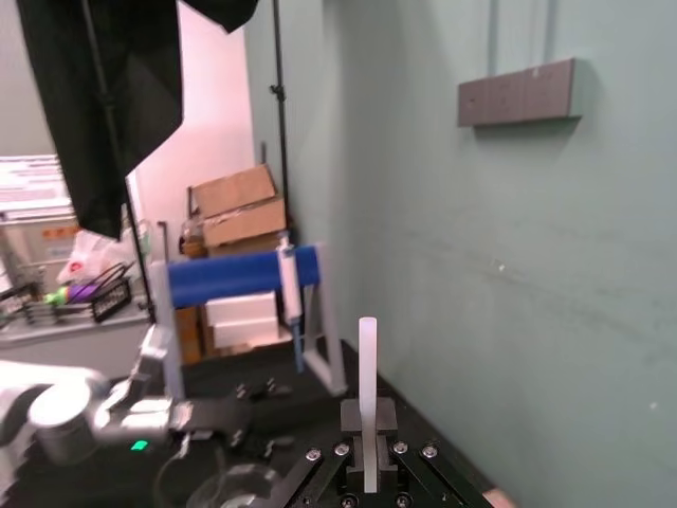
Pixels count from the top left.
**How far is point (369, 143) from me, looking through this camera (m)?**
1.315 m.

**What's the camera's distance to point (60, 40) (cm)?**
104.0 cm.

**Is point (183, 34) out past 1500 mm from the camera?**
Yes.

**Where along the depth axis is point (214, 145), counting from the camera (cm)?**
265.2 cm.

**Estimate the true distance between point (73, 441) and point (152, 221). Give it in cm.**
234.9 cm.

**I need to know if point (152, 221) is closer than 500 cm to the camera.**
Yes.

